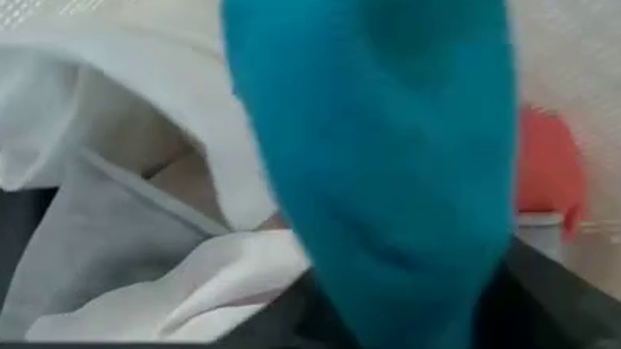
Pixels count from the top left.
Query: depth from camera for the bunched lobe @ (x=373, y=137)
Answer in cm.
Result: Looks like 6.6 centimetres.
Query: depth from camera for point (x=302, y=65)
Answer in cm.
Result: Looks like 6.4 centimetres.
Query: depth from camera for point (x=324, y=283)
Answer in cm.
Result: Looks like 7.1 centimetres.
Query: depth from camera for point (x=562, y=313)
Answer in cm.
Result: Looks like 6.2 centimetres.
